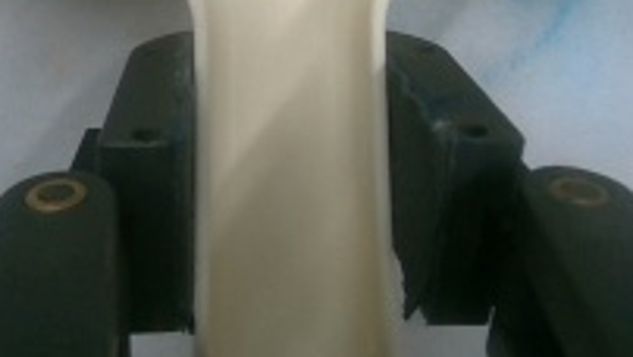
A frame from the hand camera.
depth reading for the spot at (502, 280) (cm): 7.0
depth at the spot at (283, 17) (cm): 9.9
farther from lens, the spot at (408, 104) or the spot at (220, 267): spot at (220, 267)
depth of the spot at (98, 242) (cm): 5.1
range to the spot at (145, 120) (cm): 6.4
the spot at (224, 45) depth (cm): 9.9
